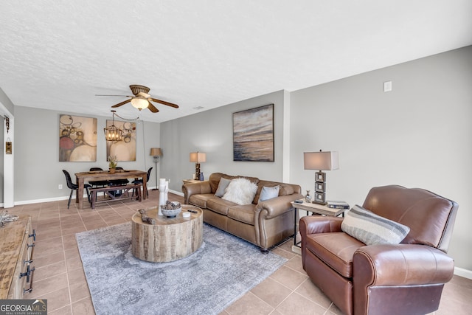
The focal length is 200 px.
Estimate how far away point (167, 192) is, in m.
2.90
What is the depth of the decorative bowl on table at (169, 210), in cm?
261.1
